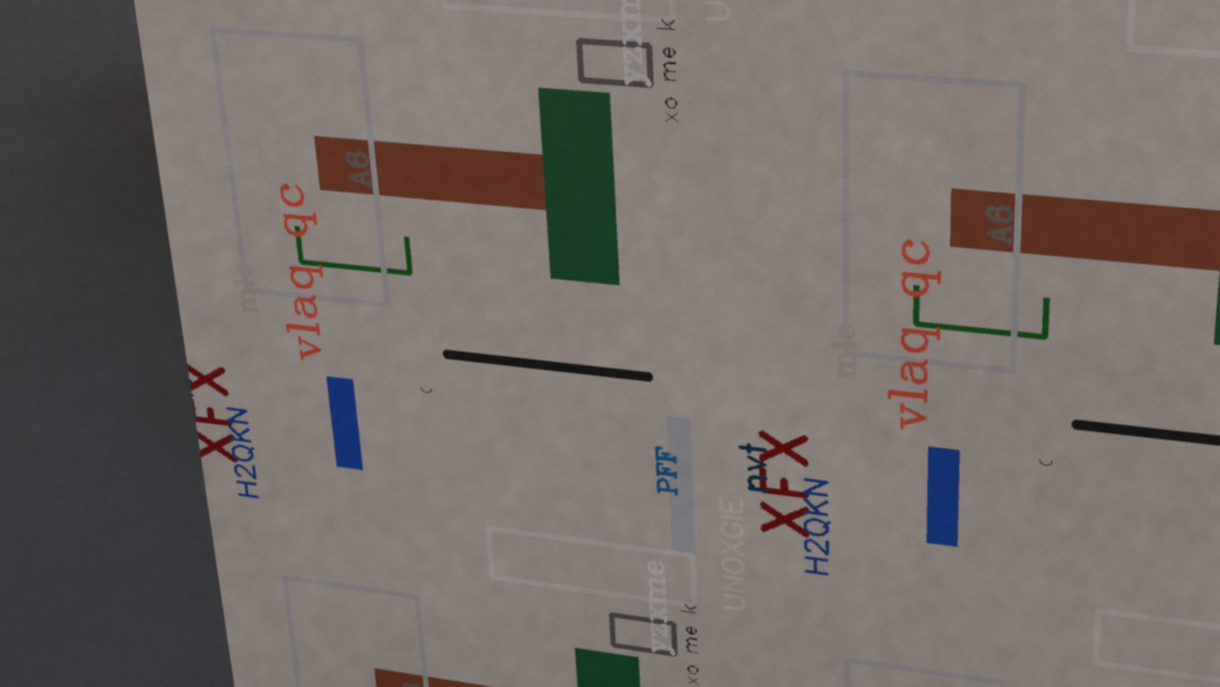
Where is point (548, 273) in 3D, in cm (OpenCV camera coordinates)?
(-1.0, -1.2, 38.1)

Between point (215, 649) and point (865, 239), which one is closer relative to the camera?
point (865, 239)

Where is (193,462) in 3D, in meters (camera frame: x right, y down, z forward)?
(-0.119, 0.034, 0.664)

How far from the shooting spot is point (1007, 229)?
13.83 inches

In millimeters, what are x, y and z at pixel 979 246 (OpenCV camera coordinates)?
(56, -15, 354)

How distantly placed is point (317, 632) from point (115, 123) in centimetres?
51.8

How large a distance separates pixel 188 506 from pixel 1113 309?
35.2 centimetres

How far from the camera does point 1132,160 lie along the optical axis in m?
0.340

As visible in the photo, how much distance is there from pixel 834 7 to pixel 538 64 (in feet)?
0.161

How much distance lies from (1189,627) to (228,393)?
17.0 cm

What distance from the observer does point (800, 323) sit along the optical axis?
0.370m

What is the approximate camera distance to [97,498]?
64.9 centimetres

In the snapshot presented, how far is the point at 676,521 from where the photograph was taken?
0.395m

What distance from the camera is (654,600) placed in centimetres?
40.3

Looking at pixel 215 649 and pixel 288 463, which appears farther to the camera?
pixel 215 649

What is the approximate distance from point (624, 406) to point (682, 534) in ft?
0.084

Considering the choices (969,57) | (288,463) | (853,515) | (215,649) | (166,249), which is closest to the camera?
(969,57)

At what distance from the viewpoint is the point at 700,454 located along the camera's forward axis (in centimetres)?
38.7

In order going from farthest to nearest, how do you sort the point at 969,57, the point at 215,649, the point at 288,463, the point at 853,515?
the point at 215,649 > the point at 288,463 > the point at 853,515 > the point at 969,57

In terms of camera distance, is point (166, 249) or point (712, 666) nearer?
point (712, 666)

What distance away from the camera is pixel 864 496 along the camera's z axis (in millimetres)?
380

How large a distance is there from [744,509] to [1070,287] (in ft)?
0.230

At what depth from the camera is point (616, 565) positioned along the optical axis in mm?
403
